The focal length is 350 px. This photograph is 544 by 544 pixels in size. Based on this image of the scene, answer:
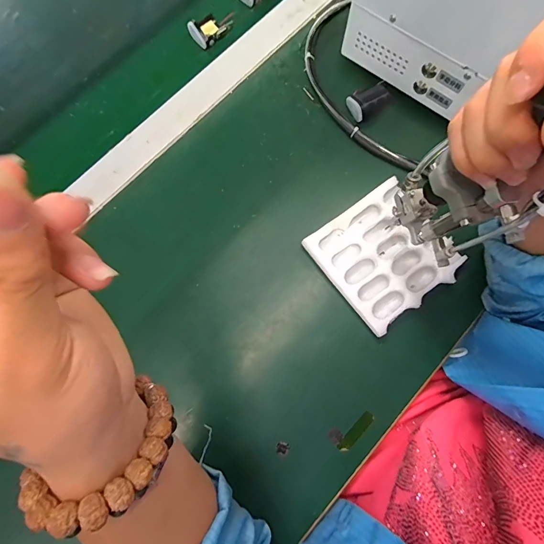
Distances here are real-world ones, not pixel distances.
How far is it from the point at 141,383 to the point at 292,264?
227 millimetres

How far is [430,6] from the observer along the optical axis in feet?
1.115

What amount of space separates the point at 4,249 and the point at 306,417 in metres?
0.324

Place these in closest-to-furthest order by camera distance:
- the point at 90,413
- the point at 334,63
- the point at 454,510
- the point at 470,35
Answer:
the point at 90,413 < the point at 454,510 < the point at 470,35 < the point at 334,63

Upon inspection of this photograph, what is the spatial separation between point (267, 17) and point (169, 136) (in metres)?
0.220

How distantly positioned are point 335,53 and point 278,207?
8.85 inches

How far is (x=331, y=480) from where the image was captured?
346mm

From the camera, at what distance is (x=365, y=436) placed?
1.157ft

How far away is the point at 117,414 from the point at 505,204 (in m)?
0.236

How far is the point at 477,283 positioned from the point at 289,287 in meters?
0.206

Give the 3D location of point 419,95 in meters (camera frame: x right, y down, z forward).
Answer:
(0.179, -0.214, 0.426)

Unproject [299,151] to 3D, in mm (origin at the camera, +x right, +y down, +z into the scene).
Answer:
(35, -150, 436)

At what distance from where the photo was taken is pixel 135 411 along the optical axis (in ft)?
0.599

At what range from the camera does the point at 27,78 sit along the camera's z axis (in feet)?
1.568

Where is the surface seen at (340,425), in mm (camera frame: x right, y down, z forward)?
(70, 156, 356)

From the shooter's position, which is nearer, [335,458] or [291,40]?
[335,458]

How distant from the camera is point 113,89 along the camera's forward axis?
0.471 meters

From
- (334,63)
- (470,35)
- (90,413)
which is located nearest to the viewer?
(90,413)

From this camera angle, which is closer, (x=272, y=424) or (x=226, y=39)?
(x=272, y=424)

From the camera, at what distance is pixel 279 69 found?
1.536ft

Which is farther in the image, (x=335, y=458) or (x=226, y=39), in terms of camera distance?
(x=226, y=39)

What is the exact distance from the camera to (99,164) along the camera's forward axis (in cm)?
42.1

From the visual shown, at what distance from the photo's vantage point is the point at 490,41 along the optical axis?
330 millimetres
